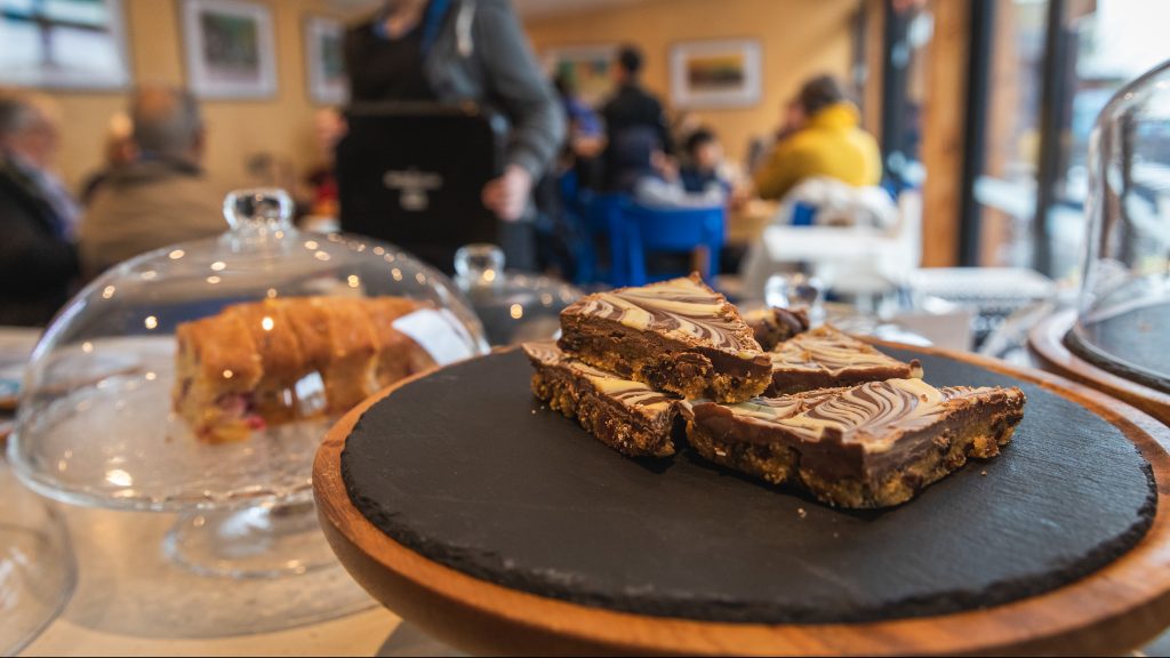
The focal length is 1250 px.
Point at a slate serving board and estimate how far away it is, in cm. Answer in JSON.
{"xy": [722, 520], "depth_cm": 43.2}
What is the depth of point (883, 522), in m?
0.43
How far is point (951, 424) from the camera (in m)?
0.46
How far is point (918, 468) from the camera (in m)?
0.45
